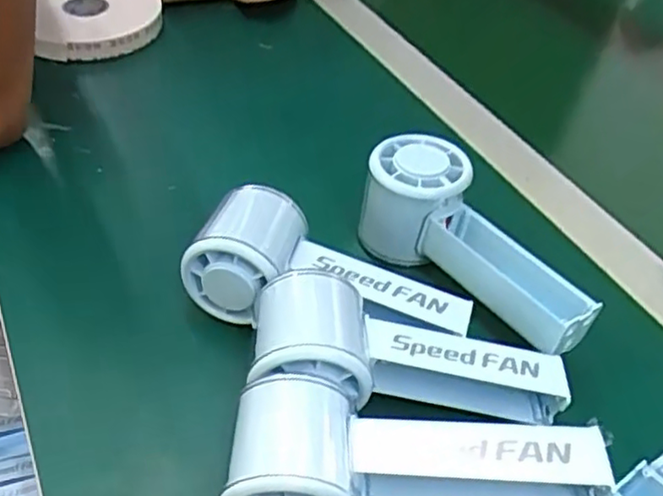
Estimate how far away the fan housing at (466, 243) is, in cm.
36.9
